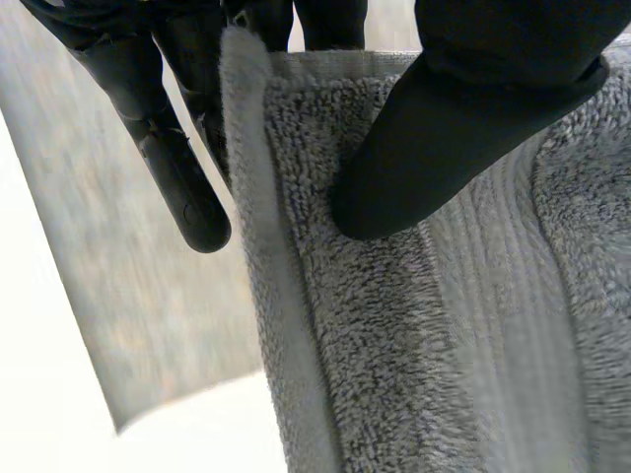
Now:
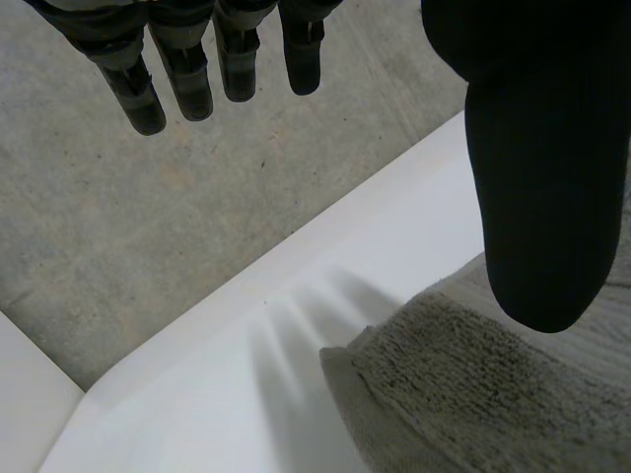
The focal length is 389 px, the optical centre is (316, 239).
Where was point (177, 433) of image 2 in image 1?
out of view
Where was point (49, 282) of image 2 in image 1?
[127, 335]
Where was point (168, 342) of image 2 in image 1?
[201, 413]
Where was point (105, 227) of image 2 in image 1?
[182, 307]
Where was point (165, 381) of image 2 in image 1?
[205, 453]
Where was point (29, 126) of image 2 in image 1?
[159, 224]
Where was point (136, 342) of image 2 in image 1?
[169, 399]
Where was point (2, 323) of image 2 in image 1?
[85, 358]
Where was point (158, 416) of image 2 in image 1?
out of view
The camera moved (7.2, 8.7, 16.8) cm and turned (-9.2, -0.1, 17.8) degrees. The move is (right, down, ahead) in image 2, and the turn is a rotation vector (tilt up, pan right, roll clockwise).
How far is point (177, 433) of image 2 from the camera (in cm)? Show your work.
In image 1: out of view, so can't triangulate
Depth by eye ≈ 24.9 cm
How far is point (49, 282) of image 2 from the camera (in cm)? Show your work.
In image 1: (127, 335)
Lens distortion: small
Without the rotation = (127, 335) rotated by (9.2, 0.1, -17.8) degrees = (162, 322)
Shift in x = 162 - 49 = 113 px
Pixels from centre = 162 - 316 = -154 px
Depth = (focal length × move right - pixels from centre × move ahead) / shift = (389 × 7.2 - (-154) × 16.8) / 113 = (2800.8 - (-2587.2)) / 113 = 5388 / 113 = 47.7 cm
